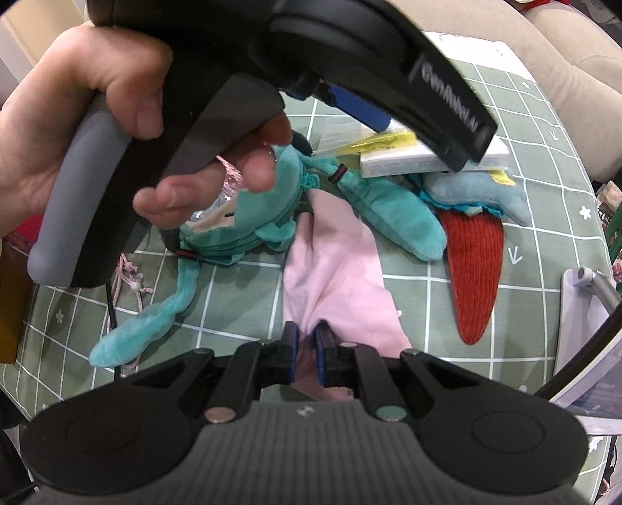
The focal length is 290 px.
Query: Are the camera and the teal plush at 241,225 separated by more than 0.08 m?
Result: Yep.
Query: I'd like the distance from the camera to the red sock at 476,272. Report lengths in m. Use a full sentence.
Result: The red sock at 476,272 has a depth from the camera of 0.157 m.
Query: Along the viewing direction, how far away is the blue toy at 474,194 (m)? Use a full sentence.
Result: The picture puts the blue toy at 474,194 at a depth of 0.155 m.
Query: Camera distance of the pink cloth at 334,268 (m)? Use a full sentence.
Result: From where the picture was taken, the pink cloth at 334,268 is about 0.155 m away.
Query: Estimate the camera's range to pixel 502,239. Report lengths in m. Use a full sentence.
Result: The distance between the camera and pixel 502,239 comes out to 0.158 m.
Query: Which has the larger depth value, pixel 237,371 or pixel 112,313? Use a full sentence.
Result: Measured from the camera, the farther of pixel 237,371 and pixel 112,313 is pixel 112,313.
Query: Which sits closer to the camera, pixel 291,116 or pixel 396,371, in this frame? Use a full sentence.
Result: Out of pixel 291,116 and pixel 396,371, closest to the camera is pixel 396,371.
Query: Please tell me the depth of pixel 228,348 as seen from the camera. Report lengths in m. Use a full sentence.
Result: The depth at pixel 228,348 is 0.169 m.
